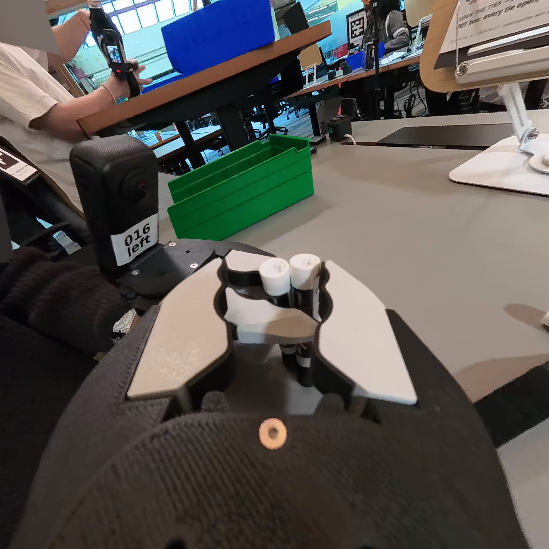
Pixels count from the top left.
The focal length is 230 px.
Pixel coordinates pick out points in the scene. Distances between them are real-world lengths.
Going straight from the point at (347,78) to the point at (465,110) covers 974 mm.
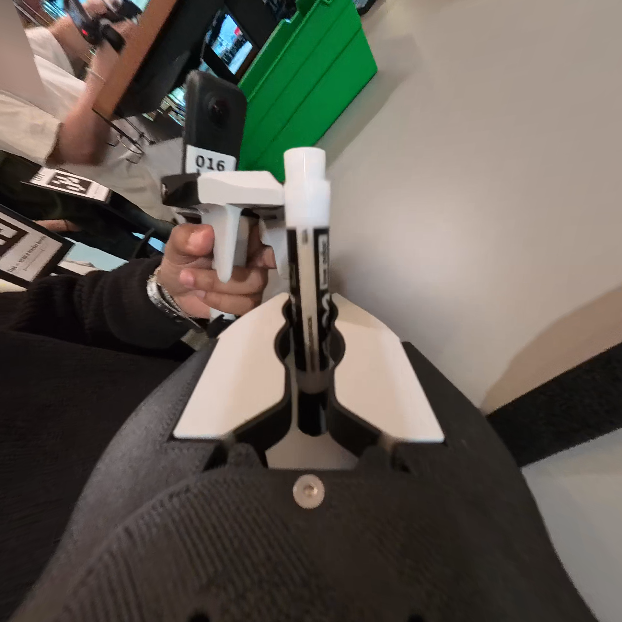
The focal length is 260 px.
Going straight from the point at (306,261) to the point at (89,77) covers 977 mm.
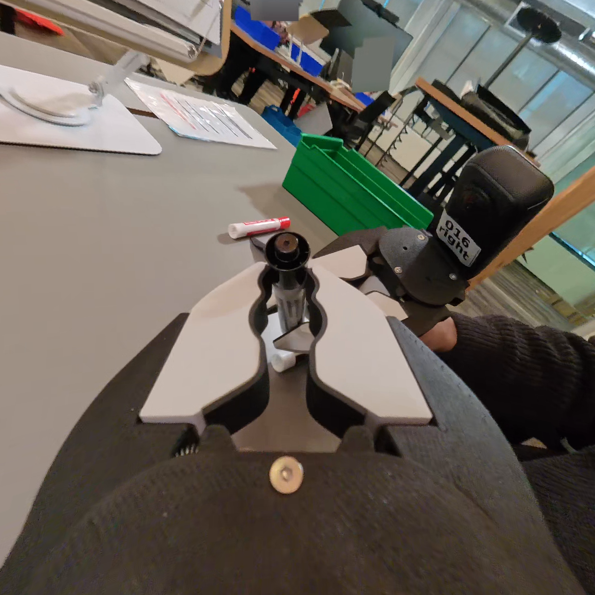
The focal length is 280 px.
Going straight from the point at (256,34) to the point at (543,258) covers 5447 mm.
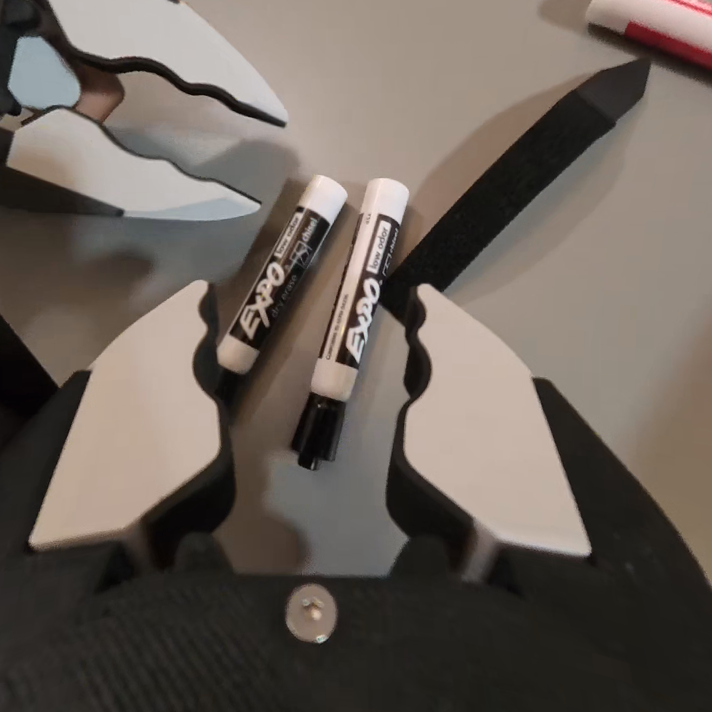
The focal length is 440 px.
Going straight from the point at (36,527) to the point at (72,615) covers 18 mm.
